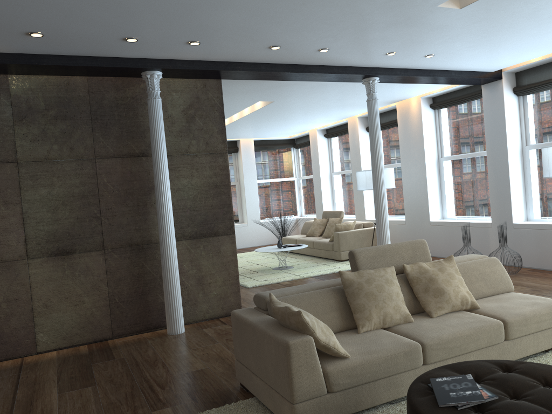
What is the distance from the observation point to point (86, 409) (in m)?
3.51

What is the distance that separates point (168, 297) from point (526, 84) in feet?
20.0

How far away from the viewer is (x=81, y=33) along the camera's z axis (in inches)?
164

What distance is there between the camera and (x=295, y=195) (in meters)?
14.3

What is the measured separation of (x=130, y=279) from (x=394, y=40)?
394 cm

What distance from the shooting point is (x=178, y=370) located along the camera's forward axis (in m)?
4.15

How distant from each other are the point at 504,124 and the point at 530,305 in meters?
4.34

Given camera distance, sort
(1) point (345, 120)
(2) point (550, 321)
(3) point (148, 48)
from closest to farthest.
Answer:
(2) point (550, 321) < (3) point (148, 48) < (1) point (345, 120)

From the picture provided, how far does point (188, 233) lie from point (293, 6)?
9.36ft

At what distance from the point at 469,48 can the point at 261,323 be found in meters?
4.44

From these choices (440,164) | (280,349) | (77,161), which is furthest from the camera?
(440,164)

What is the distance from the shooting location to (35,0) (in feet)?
11.3

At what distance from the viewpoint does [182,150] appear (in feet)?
18.5

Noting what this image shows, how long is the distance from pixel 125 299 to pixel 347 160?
7782mm

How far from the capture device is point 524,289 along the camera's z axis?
5.95 metres

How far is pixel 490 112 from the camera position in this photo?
7.57 metres

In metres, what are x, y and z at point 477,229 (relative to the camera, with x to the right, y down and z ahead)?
(3.38, 0.38, 8.00)

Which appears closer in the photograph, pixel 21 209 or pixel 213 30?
pixel 213 30

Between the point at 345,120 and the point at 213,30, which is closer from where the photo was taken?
the point at 213,30

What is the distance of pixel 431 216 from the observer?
9.02 m

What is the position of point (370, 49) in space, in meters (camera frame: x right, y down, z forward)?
(1.08, -1.80, 5.46)

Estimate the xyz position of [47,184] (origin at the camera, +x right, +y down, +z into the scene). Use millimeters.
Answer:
(-2403, -236, 5033)
